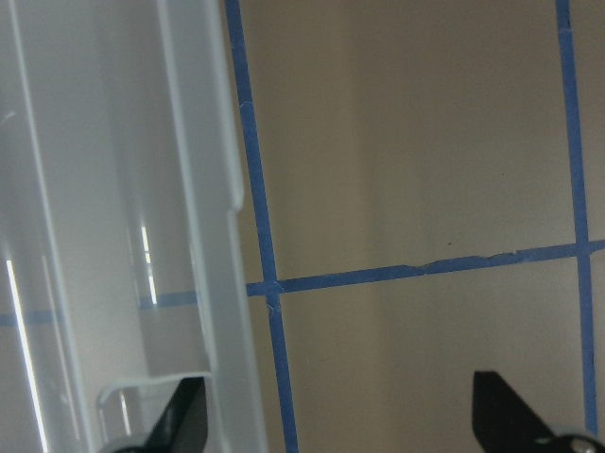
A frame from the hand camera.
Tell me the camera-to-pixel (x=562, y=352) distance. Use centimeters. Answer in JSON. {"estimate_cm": 34.1}
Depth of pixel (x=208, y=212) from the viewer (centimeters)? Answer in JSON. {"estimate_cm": 32.1}
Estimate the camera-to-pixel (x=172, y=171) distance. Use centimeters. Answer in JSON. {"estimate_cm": 31.7}
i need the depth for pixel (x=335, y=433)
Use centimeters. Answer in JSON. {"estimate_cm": 34.3}
